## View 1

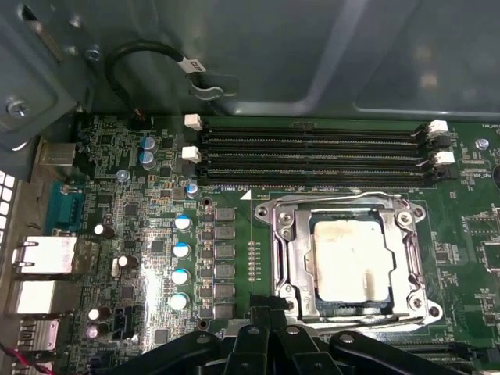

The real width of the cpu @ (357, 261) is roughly 5 centimeters.
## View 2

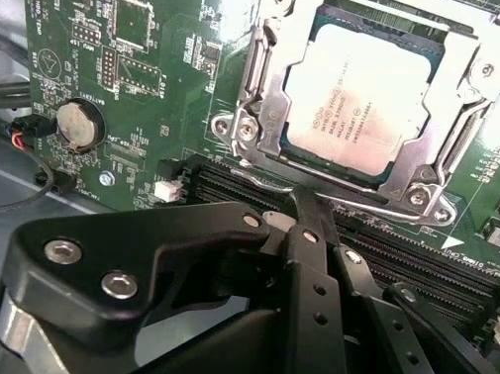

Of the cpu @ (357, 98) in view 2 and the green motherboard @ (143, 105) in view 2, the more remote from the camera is the green motherboard.
